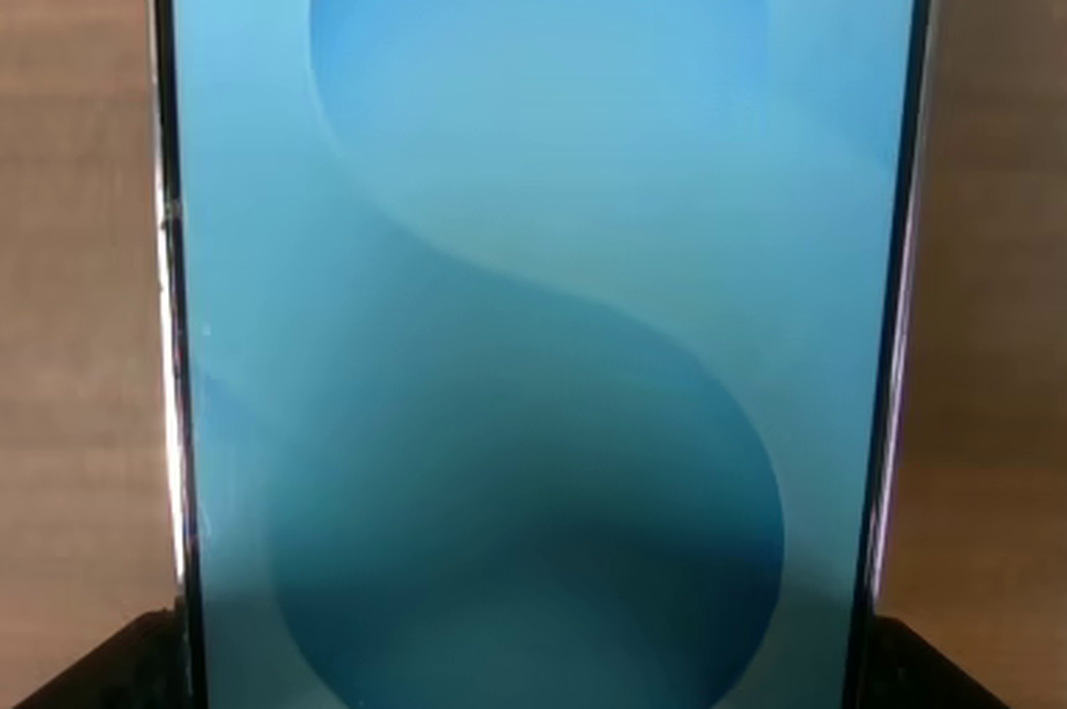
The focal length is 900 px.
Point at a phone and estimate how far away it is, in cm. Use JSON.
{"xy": [541, 59], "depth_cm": 7.3}
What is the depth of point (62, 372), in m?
0.18
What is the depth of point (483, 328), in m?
0.08
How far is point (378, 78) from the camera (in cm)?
7.3
